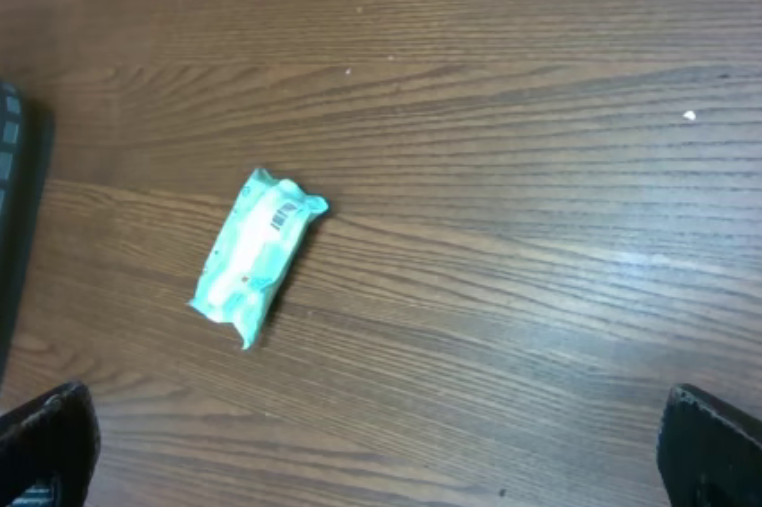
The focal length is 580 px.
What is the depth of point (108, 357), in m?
0.537
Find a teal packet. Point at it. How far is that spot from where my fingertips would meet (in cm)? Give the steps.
Where the fingertips would meet: pixel (373, 414), depth ≈ 9.5 cm
Teal packet: pixel (275, 212), depth ≈ 44.1 cm
Forward = object depth - fingertip depth = 44.1 - 9.5 = 34.6 cm
Right of the fingertips ≈ -7.5 cm
Down from the fingertips ≈ -2.6 cm
Total distance = √(forward² + right² + down²) = √(34.6² + (-7.5)² + (-2.6)²) = 35.5 cm
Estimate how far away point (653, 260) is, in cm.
35.2
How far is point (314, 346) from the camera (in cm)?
44.4
